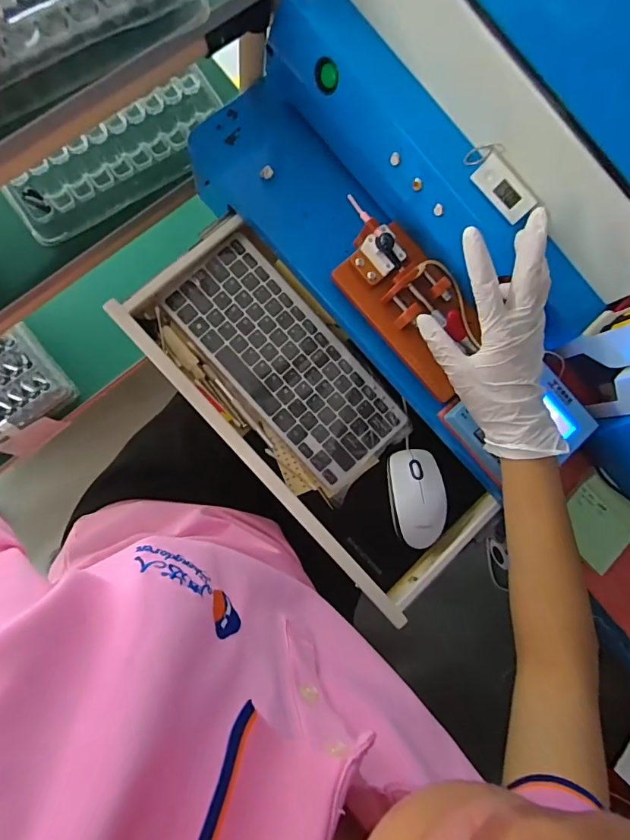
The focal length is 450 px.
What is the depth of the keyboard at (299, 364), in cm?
49.4
